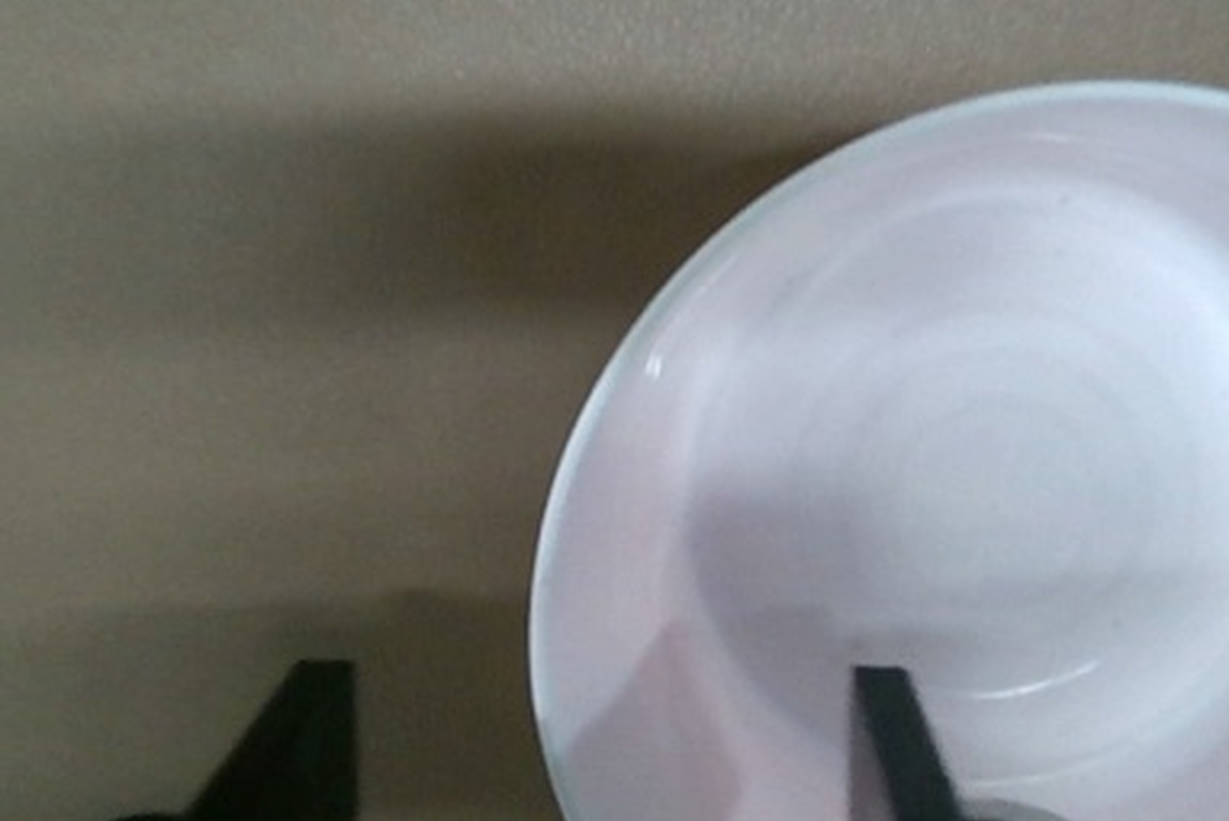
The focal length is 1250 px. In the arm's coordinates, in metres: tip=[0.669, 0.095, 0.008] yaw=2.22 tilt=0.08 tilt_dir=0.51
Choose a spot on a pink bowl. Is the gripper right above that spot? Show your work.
Pink bowl: pixel (1085, 462)
Where the gripper would land: (601, 720)
Error right in the picture ≈ 0.068 m
Error up in the picture ≈ 0.029 m
Picture right, in the arm's axes = (cos(yaw), sin(yaw)) = (cos(2.22), sin(2.22)) = (-0.605, 0.797)
Picture up, in the arm's axes = (-sin(yaw), cos(yaw)) = (-0.797, -0.605)
Move = error right × picture right + error up × picture up = 0.068 × (-0.605, 0.797) + 0.029 × (-0.797, -0.605) = (-0.064, 0.037) m
Target = tip + move = (0.669, 0.095) + (-0.064, 0.037) = (0.605, 0.132) m
Distance to move = √((-0.064)² + 0.037²) = 0.074 m
Lined up (within 0.02 m)? 0.074 ≥ 0.02, so no
